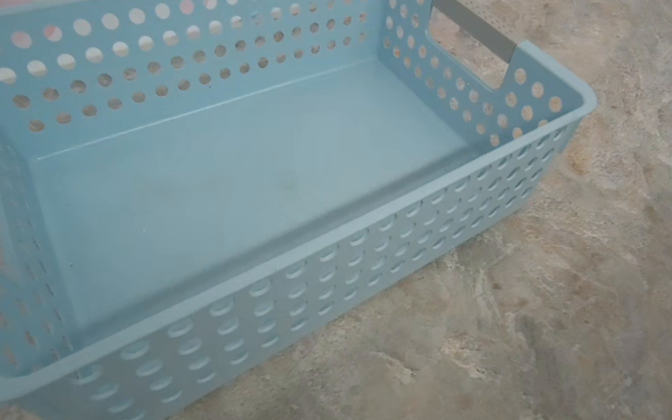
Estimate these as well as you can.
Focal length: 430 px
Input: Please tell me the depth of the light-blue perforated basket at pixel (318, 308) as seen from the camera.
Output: 21 centimetres.
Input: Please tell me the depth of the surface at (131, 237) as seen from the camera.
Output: 27 centimetres.
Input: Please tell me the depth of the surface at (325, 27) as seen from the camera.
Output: 35 centimetres.
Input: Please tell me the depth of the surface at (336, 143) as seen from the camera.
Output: 32 centimetres.
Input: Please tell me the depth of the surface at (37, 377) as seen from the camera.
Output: 14 centimetres.
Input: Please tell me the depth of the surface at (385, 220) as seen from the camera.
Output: 18 centimetres.
